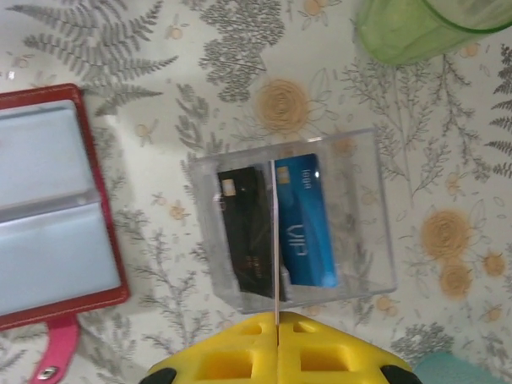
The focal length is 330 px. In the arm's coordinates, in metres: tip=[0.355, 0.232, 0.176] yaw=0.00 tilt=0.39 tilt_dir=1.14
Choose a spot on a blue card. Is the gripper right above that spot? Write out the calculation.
Blue card: at (305, 233)
Spot straight below the gripper: (242, 244)
Gap right in the picture ≈ 0.039 m
Gap up in the picture ≈ 0.007 m
Picture right, in the arm's axes = (cos(yaw), sin(yaw)) = (cos(0.00), sin(0.00)) = (1.000, 0.000)
Picture up, in the arm's axes = (-sin(yaw), cos(yaw)) = (0.000, 1.000)
Move = gap right · picture right + gap up · picture up = 0.039 · (1.000, 0.000) + 0.007 · (0.000, 1.000) = (0.039, 0.007) m
Target = tip + move = (0.355, 0.232) + (0.039, 0.007) = (0.394, 0.239) m
Length of the move = √(0.039² + 0.007²) = 0.040 m
Lined up (within 0.02 m)? 0.040 ≥ 0.02, so no
